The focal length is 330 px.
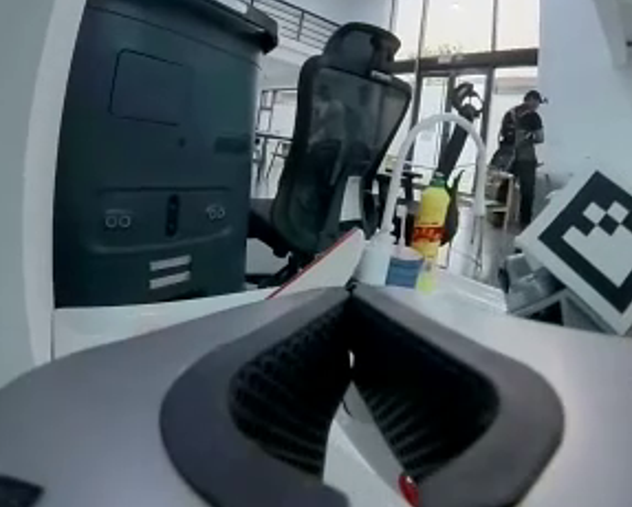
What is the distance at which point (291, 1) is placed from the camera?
5.25 meters

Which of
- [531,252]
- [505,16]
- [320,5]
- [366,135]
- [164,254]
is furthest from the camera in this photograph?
[320,5]

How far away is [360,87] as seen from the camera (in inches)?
36.75

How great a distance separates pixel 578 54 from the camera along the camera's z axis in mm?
3172

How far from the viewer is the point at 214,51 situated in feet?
1.97

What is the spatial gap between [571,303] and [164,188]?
672 millimetres

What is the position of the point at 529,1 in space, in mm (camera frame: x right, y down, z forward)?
(3444, -3761, 3533)

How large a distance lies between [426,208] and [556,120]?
4.68 metres

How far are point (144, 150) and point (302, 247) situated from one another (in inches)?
23.16

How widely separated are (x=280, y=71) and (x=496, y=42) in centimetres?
392.7

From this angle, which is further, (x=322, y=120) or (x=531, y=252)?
(x=322, y=120)

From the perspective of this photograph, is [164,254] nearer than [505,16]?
Yes

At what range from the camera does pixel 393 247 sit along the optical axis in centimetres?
59.8

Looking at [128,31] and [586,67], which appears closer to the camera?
[128,31]

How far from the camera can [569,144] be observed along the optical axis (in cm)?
362.9

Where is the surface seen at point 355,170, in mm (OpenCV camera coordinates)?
(133, -275, 1097)

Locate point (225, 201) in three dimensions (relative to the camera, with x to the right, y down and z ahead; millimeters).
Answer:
(-214, -115, 775)

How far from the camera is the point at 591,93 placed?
3230 millimetres

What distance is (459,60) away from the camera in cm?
481.7

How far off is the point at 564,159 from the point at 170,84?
4.93m

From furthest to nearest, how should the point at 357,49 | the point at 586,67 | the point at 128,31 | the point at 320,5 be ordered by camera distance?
the point at 320,5
the point at 586,67
the point at 357,49
the point at 128,31

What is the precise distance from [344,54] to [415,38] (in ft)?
19.68

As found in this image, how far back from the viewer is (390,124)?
1092mm
